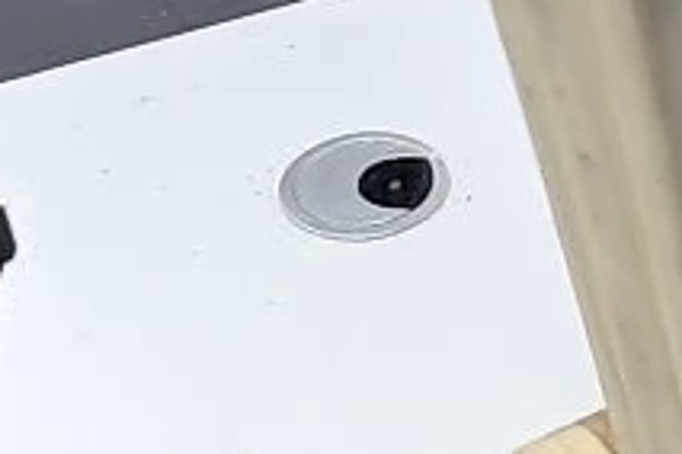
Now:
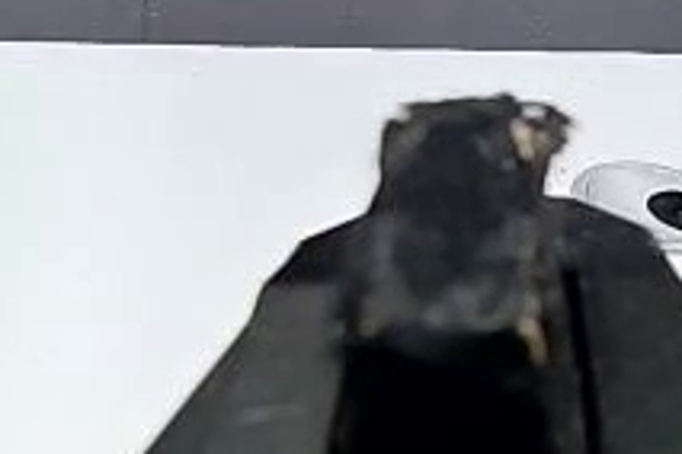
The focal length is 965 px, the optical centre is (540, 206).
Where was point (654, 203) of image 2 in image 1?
[366, 181]
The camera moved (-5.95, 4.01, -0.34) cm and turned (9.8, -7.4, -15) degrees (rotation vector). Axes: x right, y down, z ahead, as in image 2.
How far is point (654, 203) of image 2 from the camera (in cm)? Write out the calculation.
Same point in image 1: (366, 181)
Lens distortion: small
Without the rotation = (366, 181) rotated by (-9.8, 7.4, 15) degrees = (481, 317)
Parallax in x = 481 - 654 = -173 px
Pixels from centre = 481 - 540 = -59 px
Depth = (focal length × move right - pixels from centre × move ahead) / parallax = (965 × (-5.95) - (-59) × (-0.34)) / (-173) = (-5741.75 - 20.06) / (-173) = -5761.81 / (-173) = 33.3 cm
